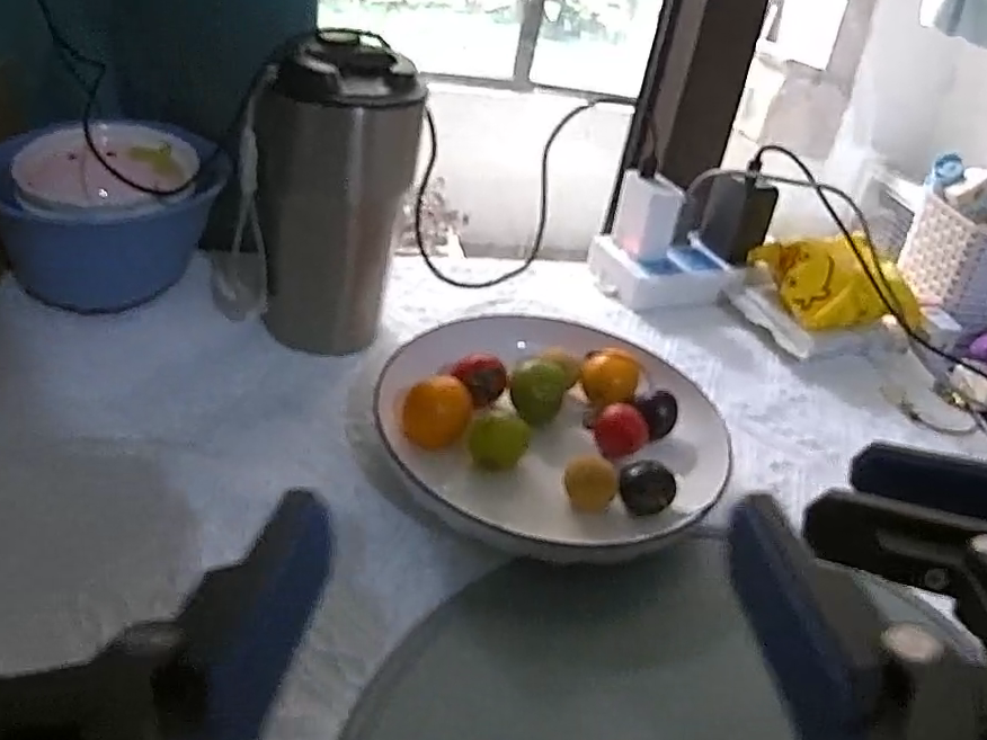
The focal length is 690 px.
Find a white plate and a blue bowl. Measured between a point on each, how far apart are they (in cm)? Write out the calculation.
White plate: at (518, 508), depth ≈ 30.8 cm
Blue bowl: at (106, 265), depth ≈ 33.1 cm
Gap in the image plane ≈ 25.6 cm
Depth gap = 33.1 - 30.8 = 2.3 cm
Total distance = √(gap in the image plane² + depth gap²) = √(25.6² + 2.3²) = 25.7 cm
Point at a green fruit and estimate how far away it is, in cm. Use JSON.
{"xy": [494, 437], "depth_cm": 31.5}
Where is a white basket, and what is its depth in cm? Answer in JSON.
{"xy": [957, 265], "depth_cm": 50.9}
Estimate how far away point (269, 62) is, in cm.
30.9
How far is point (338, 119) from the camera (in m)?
0.309
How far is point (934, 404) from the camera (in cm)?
45.4
